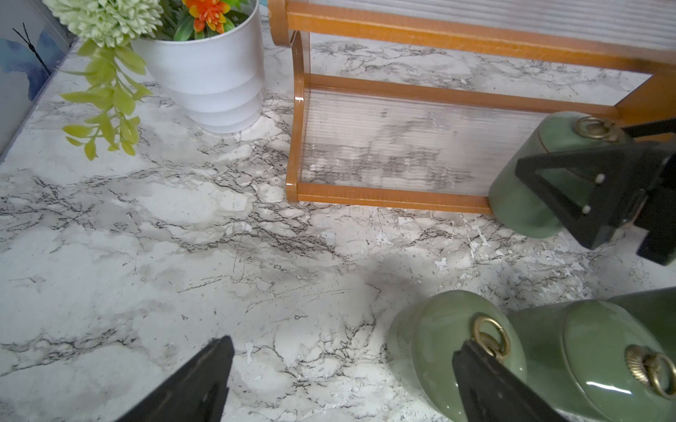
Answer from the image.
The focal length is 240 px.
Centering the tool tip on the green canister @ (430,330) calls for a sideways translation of fifty-eight millimetres right.
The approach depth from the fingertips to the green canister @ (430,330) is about forty-three millimetres.
